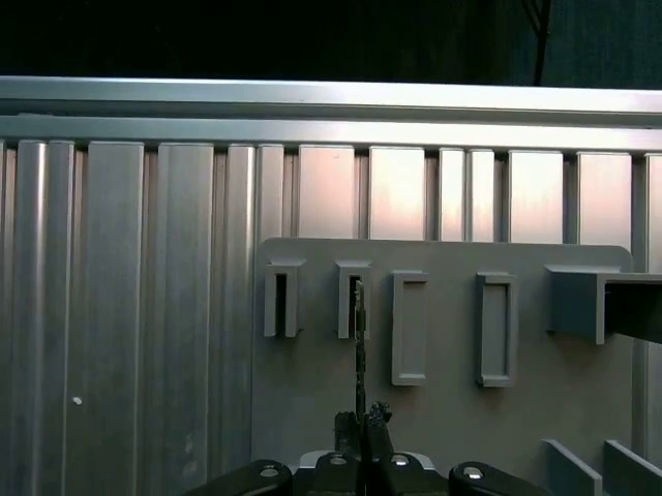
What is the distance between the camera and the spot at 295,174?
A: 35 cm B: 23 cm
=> B
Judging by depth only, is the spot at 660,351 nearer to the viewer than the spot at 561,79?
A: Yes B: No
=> A
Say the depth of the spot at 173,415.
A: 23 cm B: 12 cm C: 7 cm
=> A
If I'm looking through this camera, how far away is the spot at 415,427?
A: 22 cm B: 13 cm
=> A
